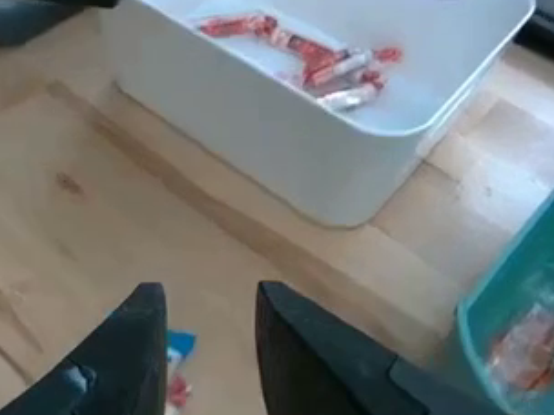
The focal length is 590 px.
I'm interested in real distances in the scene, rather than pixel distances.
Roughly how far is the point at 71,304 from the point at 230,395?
8.4cm

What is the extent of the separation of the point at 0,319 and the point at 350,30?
0.264 m

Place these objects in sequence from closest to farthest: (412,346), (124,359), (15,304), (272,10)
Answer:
(124,359) < (15,304) < (412,346) < (272,10)

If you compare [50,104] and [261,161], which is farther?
[50,104]

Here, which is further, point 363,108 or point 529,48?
point 529,48

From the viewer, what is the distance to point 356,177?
10.66 inches

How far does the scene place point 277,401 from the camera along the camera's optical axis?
94 millimetres

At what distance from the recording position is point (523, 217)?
33.4cm

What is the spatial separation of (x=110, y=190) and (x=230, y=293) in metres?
0.086

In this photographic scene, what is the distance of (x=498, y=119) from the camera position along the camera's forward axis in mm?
375

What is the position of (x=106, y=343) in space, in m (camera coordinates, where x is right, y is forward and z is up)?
(-0.022, 0.075, -0.018)

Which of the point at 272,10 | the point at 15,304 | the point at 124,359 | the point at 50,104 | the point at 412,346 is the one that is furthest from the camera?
the point at 272,10

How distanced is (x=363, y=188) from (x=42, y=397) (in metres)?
0.230

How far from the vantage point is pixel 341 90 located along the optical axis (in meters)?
0.355

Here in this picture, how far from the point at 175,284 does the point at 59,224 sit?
0.069 meters

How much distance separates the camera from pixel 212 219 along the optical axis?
1.005ft

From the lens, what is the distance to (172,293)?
0.278 metres

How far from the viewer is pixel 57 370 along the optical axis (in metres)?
0.067

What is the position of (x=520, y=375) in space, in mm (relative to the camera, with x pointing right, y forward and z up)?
(100, 270, -71)

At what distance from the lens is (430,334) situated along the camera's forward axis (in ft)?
0.942

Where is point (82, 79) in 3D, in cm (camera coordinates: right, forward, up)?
(-11.9, 35.2, 7.9)

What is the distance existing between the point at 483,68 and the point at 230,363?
6.60 inches

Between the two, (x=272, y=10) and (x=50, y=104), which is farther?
(x=272, y=10)
